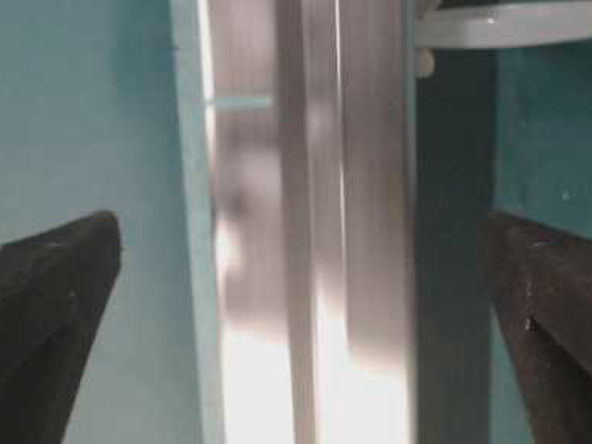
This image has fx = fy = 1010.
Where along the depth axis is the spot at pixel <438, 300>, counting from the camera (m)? Maybe 0.215 meters.
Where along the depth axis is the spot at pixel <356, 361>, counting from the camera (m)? Maybe 0.165 meters.
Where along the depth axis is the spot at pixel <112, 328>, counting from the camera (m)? Maybe 0.215 meters.
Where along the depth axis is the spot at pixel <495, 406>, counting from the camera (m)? Maybe 0.223 meters.
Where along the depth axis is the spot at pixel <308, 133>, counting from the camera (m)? Maybe 0.153 meters.
